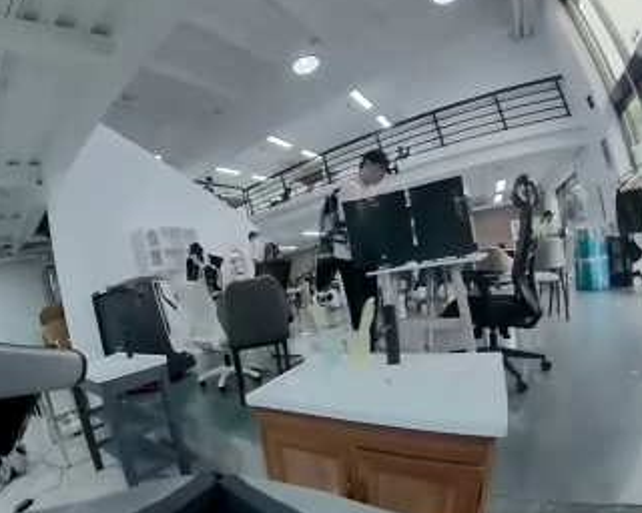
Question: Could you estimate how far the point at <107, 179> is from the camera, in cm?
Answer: 290.4 cm

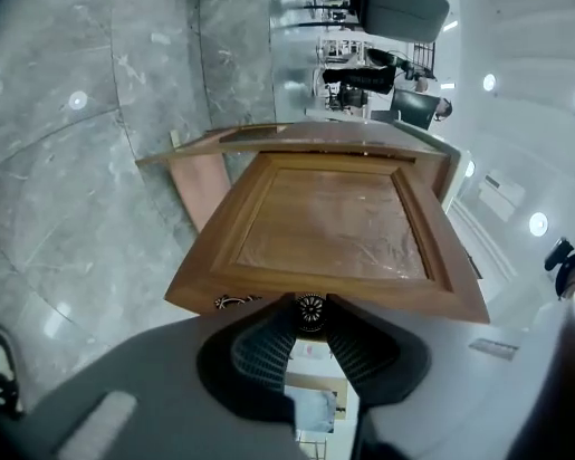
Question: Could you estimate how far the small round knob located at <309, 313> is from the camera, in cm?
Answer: 9.9 cm

